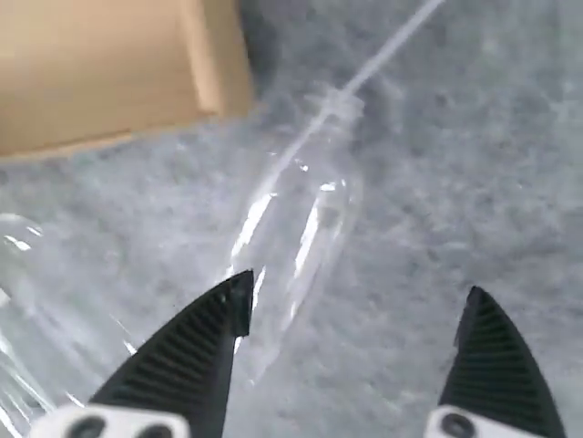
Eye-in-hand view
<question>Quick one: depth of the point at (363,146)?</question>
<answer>146 millimetres from the camera.</answer>
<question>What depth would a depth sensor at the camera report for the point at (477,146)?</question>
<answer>The point at (477,146) sits about 144 millimetres away.</answer>
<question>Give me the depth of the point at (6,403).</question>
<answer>I'd estimate 197 millimetres.</answer>
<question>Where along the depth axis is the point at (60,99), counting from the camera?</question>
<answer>I'd say 151 millimetres.</answer>
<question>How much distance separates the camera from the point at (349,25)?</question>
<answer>Approximately 134 millimetres.</answer>
